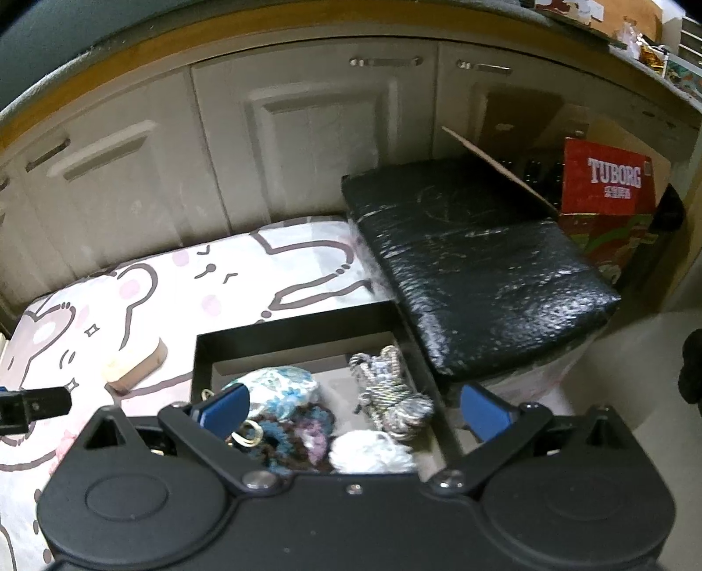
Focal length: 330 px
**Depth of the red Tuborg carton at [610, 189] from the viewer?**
Roughly 34.3cm.

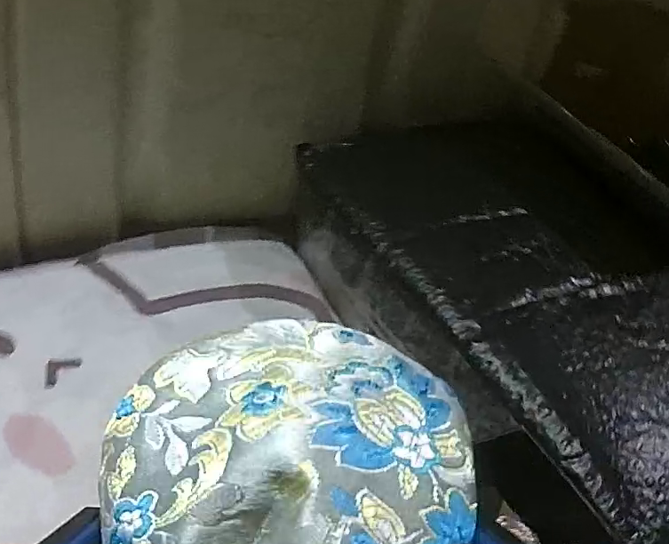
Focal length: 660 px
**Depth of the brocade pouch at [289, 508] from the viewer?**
Roughly 10.1cm.

